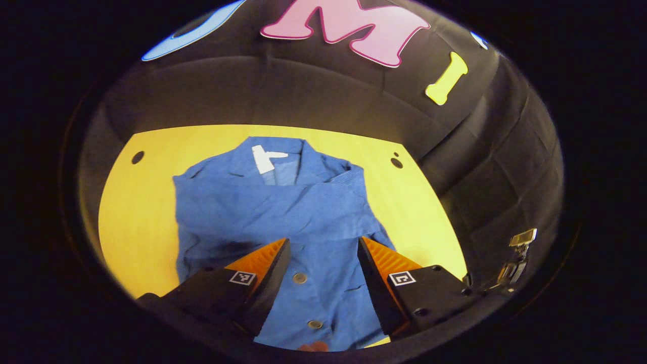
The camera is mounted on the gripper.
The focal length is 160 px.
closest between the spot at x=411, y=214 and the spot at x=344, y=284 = the spot at x=344, y=284
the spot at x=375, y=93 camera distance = 38 cm
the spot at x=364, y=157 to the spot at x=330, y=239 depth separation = 21 cm
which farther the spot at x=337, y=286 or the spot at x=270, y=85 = the spot at x=270, y=85
